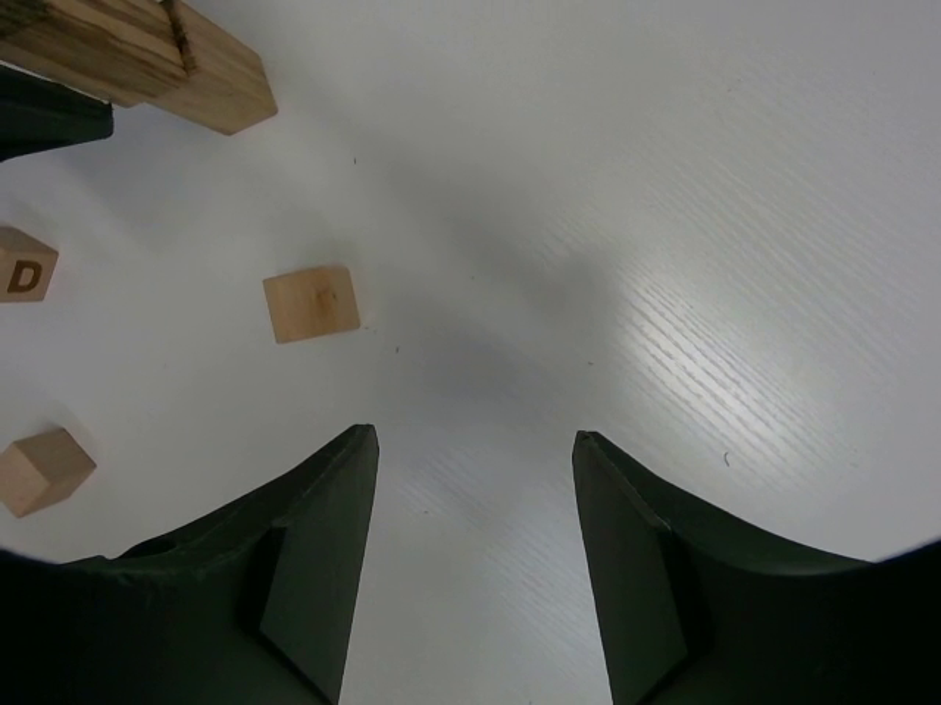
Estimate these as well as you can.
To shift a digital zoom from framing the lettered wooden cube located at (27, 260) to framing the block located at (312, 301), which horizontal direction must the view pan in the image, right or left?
Right

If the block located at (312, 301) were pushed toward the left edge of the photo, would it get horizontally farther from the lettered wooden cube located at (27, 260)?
No

